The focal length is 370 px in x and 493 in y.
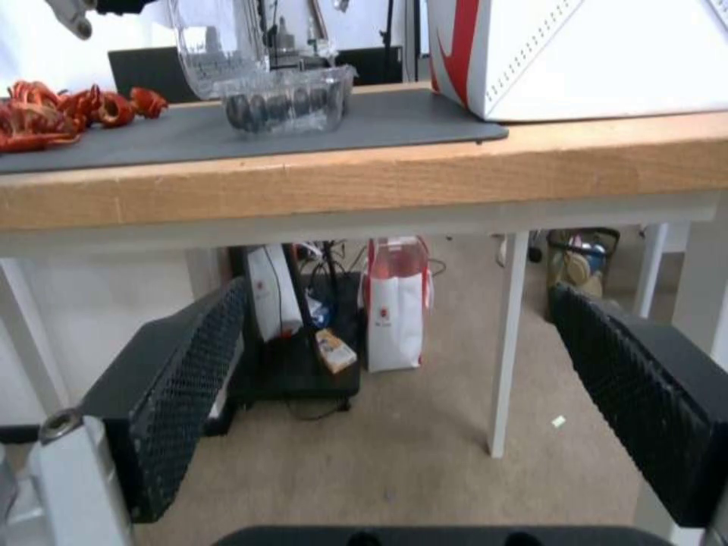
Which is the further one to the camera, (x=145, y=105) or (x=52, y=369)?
(x=52, y=369)

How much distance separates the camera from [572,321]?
0.354 ft

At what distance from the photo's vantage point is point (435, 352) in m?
1.36

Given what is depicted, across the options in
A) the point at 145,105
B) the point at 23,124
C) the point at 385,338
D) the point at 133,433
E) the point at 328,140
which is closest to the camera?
the point at 133,433

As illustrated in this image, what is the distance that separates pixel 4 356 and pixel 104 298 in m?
0.34

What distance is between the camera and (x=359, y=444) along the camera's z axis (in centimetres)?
107.2

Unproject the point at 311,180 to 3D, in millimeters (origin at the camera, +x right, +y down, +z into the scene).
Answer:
(-30, -40, 207)

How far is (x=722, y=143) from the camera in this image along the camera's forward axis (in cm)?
17.9

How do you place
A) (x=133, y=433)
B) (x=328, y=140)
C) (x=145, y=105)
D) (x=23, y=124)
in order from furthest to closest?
(x=145, y=105) → (x=23, y=124) → (x=328, y=140) → (x=133, y=433)

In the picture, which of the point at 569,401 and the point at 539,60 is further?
the point at 569,401

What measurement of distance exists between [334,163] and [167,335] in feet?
0.44

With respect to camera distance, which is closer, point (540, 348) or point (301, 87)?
point (301, 87)

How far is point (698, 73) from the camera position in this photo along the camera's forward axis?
0.23 metres

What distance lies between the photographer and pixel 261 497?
3.159 ft

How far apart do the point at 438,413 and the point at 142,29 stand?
1.07 metres

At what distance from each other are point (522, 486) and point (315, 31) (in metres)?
2.32

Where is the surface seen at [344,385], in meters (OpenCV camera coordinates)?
(-0.062, 0.261, 1.158)

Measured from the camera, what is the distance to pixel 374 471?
100.1 centimetres

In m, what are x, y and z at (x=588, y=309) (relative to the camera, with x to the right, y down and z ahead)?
(0.062, 0.007, 0.100)

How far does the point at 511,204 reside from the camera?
0.21 m

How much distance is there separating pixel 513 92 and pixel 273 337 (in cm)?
118.5

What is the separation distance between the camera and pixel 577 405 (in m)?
1.13

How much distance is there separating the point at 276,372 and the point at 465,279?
0.96 metres
